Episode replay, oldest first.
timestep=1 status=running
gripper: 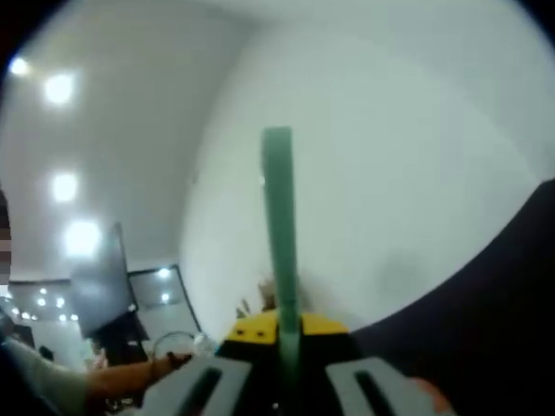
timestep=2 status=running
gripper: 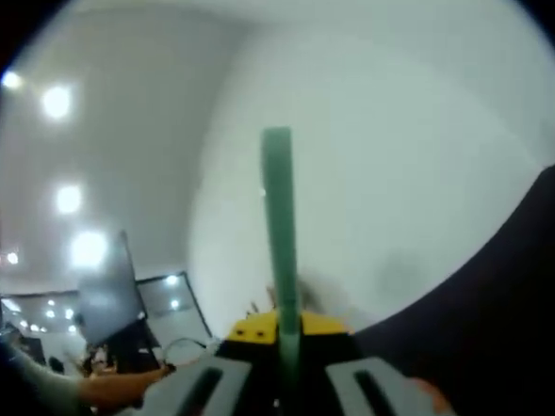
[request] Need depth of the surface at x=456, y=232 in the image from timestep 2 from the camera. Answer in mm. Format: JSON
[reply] {"estimate_mm": 336}
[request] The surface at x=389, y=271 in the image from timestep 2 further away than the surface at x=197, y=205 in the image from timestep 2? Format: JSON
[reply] {"estimate": false}
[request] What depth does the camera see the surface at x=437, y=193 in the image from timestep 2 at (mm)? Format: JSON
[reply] {"estimate_mm": 374}
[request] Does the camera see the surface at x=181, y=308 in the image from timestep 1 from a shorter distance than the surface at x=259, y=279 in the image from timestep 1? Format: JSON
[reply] {"estimate": false}
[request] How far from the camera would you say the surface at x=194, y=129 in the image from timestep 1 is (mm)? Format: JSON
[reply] {"estimate_mm": 1478}
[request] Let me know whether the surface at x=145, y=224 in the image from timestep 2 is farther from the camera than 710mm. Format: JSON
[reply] {"estimate": true}
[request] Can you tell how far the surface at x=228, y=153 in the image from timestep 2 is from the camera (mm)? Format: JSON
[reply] {"estimate_mm": 1203}
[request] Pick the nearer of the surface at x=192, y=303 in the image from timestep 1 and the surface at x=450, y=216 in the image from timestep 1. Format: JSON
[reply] {"estimate": "surface at x=450, y=216 in the image from timestep 1"}
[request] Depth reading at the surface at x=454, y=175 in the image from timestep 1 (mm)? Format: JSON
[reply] {"estimate_mm": 334}
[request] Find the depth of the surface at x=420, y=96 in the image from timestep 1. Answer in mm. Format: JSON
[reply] {"estimate_mm": 371}
